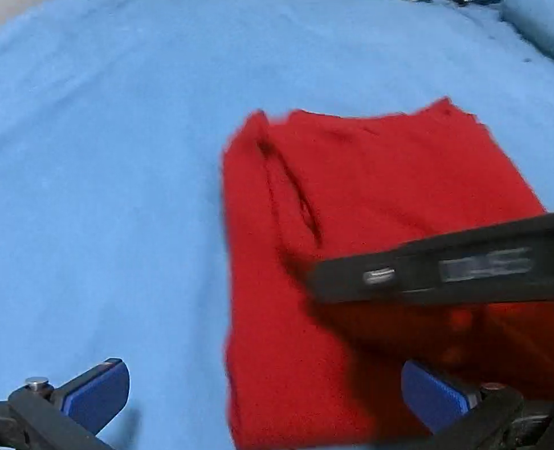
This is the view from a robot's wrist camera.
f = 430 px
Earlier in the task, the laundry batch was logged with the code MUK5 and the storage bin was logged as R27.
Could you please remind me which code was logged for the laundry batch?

The laundry batch was logged with the code MUK5.

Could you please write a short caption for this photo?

A robot gripper reaches over a folded piece of red fabric lying on a blue cloth surface.

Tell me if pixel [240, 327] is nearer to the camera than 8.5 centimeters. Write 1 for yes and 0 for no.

0

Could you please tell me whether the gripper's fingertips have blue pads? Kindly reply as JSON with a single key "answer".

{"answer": "yes"}

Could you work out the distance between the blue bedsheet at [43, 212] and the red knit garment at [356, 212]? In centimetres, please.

19.8 centimeters

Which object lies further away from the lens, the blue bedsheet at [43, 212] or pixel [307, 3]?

pixel [307, 3]

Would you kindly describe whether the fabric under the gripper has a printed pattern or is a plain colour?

The fabric is a plain, solid colour with no printed pattern visible.

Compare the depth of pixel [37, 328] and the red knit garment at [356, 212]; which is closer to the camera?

pixel [37, 328]

